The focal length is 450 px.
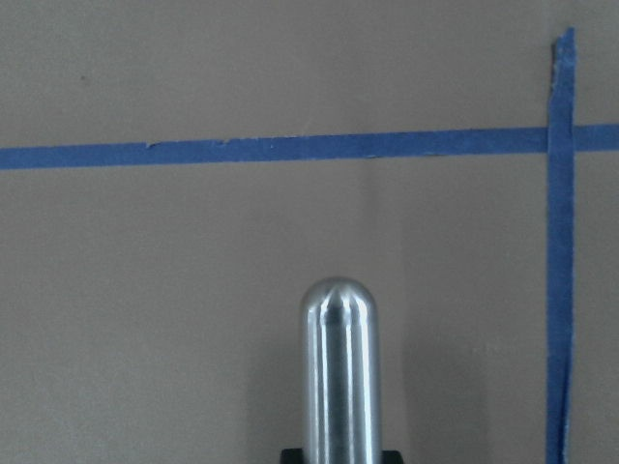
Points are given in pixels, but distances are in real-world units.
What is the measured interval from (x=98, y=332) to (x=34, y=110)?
0.104 m

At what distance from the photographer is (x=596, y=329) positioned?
0.571ft

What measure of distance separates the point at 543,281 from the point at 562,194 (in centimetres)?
3.4

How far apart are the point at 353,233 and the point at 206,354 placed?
83 mm

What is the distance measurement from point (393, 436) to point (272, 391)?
54 mm

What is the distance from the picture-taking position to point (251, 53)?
0.612ft

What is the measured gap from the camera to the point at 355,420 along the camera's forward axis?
15.1cm

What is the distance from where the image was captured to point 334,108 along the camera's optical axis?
0.183 metres

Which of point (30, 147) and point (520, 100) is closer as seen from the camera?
point (520, 100)

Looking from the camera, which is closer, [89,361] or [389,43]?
[389,43]

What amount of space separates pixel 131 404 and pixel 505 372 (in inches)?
6.39

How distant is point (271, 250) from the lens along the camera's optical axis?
0.190 metres

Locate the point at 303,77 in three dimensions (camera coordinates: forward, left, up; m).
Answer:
(0.184, 0.003, 0.064)

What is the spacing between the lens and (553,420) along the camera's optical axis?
178 mm

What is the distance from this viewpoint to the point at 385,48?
17.9 centimetres

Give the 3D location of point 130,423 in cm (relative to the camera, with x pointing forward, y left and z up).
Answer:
(20.4, 8.2, -8.6)

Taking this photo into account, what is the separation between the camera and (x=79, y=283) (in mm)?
204

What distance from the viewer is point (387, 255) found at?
18.4cm

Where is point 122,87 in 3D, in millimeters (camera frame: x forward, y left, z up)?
(195, 81, 64)

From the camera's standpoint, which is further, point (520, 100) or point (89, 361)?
point (89, 361)

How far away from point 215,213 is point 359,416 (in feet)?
0.326
